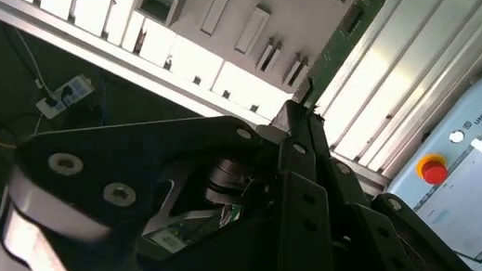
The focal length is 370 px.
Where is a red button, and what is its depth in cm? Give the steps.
Location: (435, 173)
Edges: (422, 172), (447, 172)
Size in pixels = 447 - 422 = 25 px
True size: about 3.0 cm
Depth = focal length * true size / size in pixels = 370 * 3.0 / 25 = 44.4 cm
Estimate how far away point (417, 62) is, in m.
0.441
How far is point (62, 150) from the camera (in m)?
0.075
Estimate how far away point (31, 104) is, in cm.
140.1
